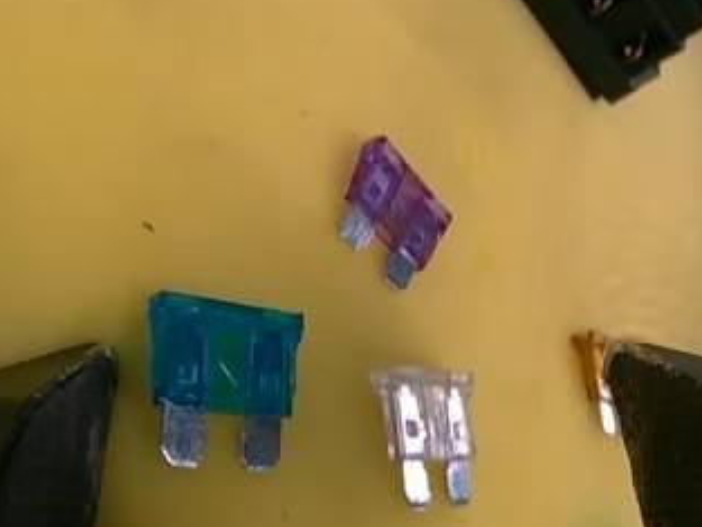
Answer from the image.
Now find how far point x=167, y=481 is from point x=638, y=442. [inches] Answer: Approximately 2.1in
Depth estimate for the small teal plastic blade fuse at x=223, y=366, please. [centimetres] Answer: Approximately 9.9cm
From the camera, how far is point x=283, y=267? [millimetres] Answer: Approximately 119mm
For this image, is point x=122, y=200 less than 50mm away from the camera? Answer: No
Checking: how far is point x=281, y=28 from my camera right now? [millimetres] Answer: Approximately 139mm
